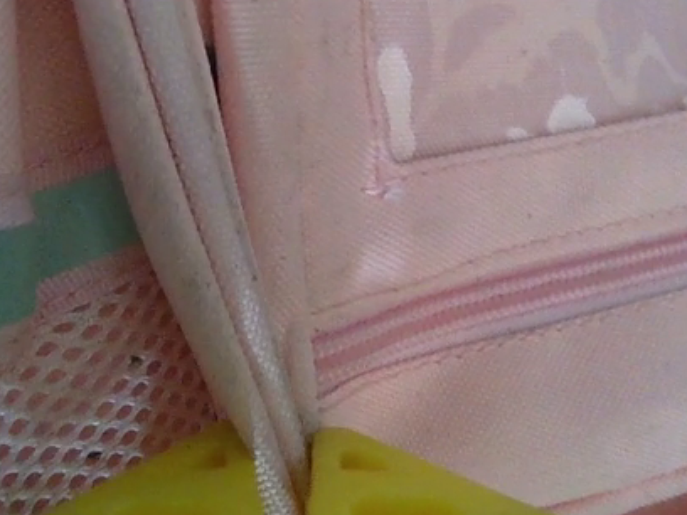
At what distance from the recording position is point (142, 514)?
69 millimetres

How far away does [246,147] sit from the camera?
8.9 cm

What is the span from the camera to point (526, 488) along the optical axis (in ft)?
0.405

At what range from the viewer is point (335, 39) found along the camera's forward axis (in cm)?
10.0

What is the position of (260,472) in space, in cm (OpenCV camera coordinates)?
(-1.0, 2.5, 7.8)

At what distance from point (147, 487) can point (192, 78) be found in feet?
0.151

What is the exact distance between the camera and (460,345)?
0.120 m

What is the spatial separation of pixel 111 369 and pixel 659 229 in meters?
0.108

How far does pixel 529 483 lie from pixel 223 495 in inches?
2.78

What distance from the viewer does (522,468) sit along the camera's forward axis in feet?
0.404

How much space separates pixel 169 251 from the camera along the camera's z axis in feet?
0.247

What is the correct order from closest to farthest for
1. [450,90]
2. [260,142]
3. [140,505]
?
[140,505]
[260,142]
[450,90]

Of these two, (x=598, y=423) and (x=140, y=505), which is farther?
(x=598, y=423)

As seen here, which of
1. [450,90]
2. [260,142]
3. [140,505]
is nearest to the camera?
[140,505]

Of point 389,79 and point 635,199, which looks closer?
point 389,79

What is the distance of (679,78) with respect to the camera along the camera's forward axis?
5.44 inches

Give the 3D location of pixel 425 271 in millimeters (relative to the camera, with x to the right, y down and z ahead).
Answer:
(14, 2, 114)

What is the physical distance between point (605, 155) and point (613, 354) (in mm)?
37

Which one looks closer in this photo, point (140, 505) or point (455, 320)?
point (140, 505)

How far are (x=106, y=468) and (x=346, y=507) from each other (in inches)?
1.35

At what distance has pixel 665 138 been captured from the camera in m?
0.135

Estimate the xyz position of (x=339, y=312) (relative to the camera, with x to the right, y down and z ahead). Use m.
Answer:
(-0.001, 0.009, 0.107)
